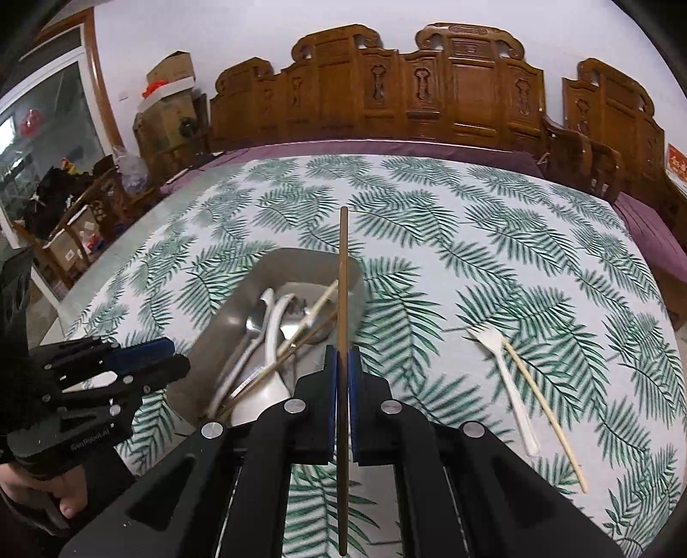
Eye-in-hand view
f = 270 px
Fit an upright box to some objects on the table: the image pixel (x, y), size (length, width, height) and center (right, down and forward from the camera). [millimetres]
1. white plastic fork: [491, 338], [141, 20, 22], [148, 91, 184] mm

